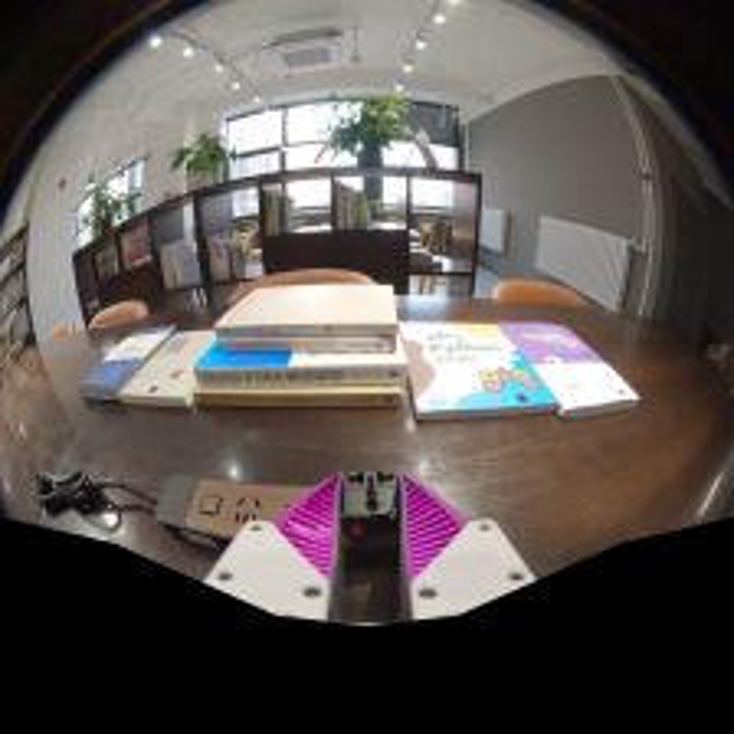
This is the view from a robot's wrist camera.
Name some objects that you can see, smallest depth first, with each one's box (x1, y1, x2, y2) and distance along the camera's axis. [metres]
- brown power strip: [184, 478, 308, 537], 0.185 m
- thick book: [193, 338, 406, 390], 0.325 m
- thick book: [193, 383, 403, 406], 0.332 m
- thick book: [498, 321, 639, 419], 0.341 m
- thick book: [223, 334, 396, 354], 0.346 m
- thick book: [118, 331, 216, 406], 0.365 m
- thick book: [216, 285, 396, 338], 0.373 m
- thick book: [400, 321, 557, 419], 0.384 m
- brown chair: [492, 279, 590, 308], 0.753 m
- brown chair: [229, 269, 374, 305], 0.764 m
- green potted plant: [170, 131, 236, 184], 1.216 m
- dark wooden bookshelf: [72, 167, 482, 321], 1.397 m
- white radiator: [534, 216, 632, 311], 2.000 m
- white radiator: [478, 206, 508, 252], 4.134 m

